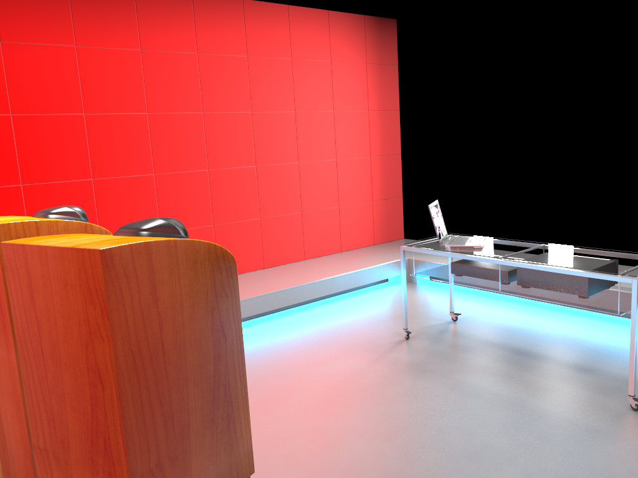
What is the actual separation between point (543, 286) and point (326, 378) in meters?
1.40

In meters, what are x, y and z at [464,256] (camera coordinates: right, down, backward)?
(0.91, 0.11, -3.44)

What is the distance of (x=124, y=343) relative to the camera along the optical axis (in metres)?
0.65

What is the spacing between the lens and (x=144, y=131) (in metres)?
4.53

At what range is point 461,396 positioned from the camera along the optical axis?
9.95 feet

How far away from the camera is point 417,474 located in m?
2.34

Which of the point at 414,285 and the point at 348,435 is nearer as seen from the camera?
the point at 348,435

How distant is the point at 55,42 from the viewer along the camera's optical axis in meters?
4.06

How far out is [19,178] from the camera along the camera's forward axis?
399cm

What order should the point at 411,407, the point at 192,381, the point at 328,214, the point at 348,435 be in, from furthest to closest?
the point at 328,214, the point at 411,407, the point at 348,435, the point at 192,381

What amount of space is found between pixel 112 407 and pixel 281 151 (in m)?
4.85

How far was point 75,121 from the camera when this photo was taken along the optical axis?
165 inches

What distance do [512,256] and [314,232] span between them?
2.77 m

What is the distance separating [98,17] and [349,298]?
3.11 m

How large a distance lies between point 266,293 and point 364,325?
827 millimetres

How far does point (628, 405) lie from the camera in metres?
2.82

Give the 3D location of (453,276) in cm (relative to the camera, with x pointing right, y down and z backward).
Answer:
(91, 25, -373)

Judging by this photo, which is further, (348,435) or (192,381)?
(348,435)

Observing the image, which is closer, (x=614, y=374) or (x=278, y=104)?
(x=614, y=374)

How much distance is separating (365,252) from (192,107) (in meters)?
2.34

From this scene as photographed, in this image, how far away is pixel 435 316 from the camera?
14.5ft

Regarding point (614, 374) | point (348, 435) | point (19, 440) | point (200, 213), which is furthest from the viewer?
point (200, 213)

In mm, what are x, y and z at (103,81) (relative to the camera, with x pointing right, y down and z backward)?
(-1674, -1223, -4296)
